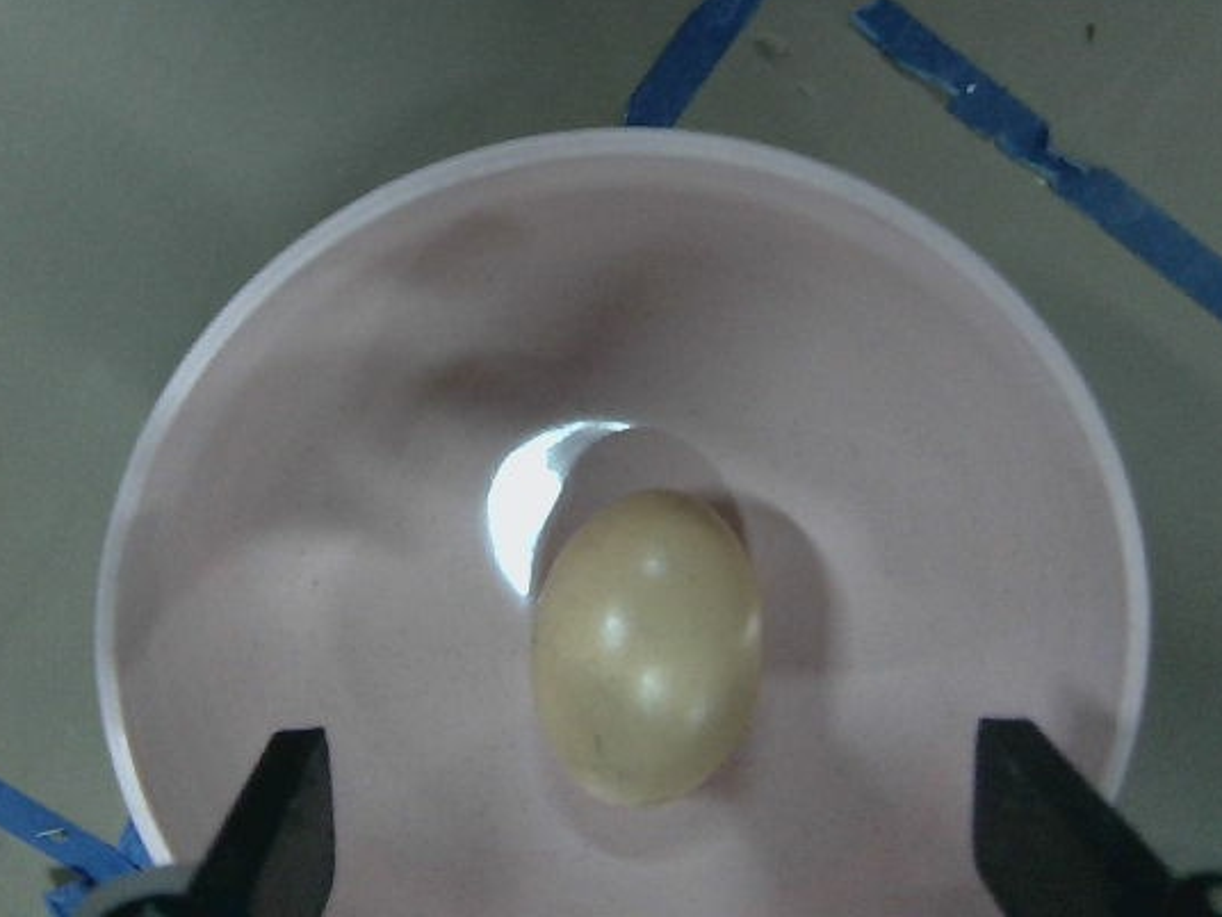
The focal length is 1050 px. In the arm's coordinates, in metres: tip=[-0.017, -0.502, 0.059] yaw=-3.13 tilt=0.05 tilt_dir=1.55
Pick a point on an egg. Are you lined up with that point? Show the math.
Egg: pixel (644, 637)
Where the gripper would land: (635, 690)
Error right in the image ~ 0.002 m
Error up in the image ~ 0.009 m
Image right, in the arm's axes = (cos(yaw), sin(yaw)) = (cos(-3.13), sin(-3.13)) = (-1.000, -0.012)
Image up, in the arm's axes = (-sin(yaw), cos(yaw)) = (0.012, -1.000)
Move = error right * image right + error up * image up = 0.002 * (-1.000, -0.012) + 0.009 * (0.012, -1.000) = (-0.002, -0.009) m
New position = tip + move = (-0.017, -0.502) + (-0.002, -0.009) = (-0.019, -0.511) m
Distance to move = sqrt((-0.002)**2 + (-0.009)**2) = 0.009 m
Lined up (within 0.02 m)? 0.009 < 0.02, so yes
